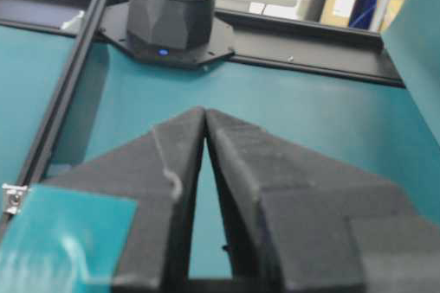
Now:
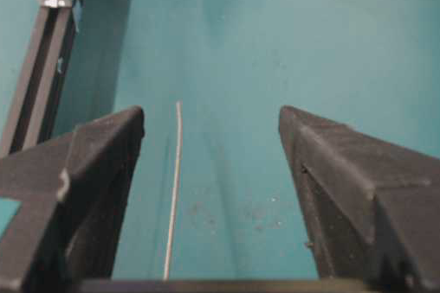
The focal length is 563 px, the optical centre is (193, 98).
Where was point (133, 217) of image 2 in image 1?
out of view
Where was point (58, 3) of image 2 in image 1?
[17, 211]
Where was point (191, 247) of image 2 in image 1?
out of view
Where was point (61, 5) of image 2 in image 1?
[19, 213]
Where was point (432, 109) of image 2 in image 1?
out of view
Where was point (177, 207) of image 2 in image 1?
out of view
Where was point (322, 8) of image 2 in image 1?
[212, 234]
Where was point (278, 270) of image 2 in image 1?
out of view
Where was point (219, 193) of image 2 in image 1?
out of view
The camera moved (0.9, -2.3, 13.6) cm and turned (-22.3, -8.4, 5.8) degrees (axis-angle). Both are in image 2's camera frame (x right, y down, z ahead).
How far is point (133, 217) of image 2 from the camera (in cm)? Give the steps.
Match in image 1: out of view, so can't triangulate
Estimated depth: about 30.1 cm
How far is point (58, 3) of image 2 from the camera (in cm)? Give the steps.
Match in image 1: (17, 211)
Lens distortion: small
Without the rotation = (17, 211) rotated by (22.3, 8.4, -5.8) degrees = (107, 2)
Shift in x = 107 - 58 = 49 px
Pixels from centre = 107 - 193 = -86 px
Depth = (focal length * move right - pixels from centre * move ahead) / shift = (563 * 0.9 - (-86) * 13.6) / 49 = (506.7 - (-1169.6)) / 49 = 1676.3 / 49 = 34.2 cm
